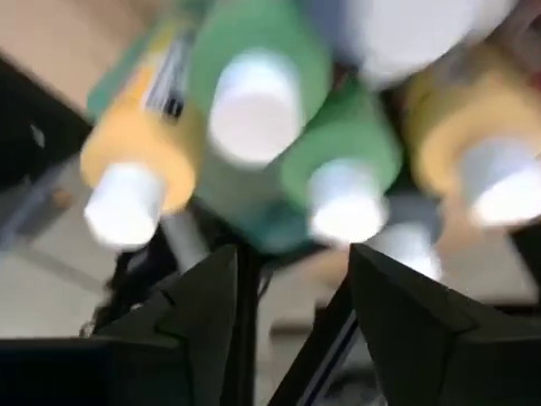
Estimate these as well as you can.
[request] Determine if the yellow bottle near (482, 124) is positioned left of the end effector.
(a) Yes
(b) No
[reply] b
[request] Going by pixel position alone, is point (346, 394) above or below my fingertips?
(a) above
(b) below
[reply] b
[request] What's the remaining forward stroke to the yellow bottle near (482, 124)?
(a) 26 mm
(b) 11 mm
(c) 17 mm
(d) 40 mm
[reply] d
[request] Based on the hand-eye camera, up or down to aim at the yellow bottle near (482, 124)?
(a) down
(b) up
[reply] b
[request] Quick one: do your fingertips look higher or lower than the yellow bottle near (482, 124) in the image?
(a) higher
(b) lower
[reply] b
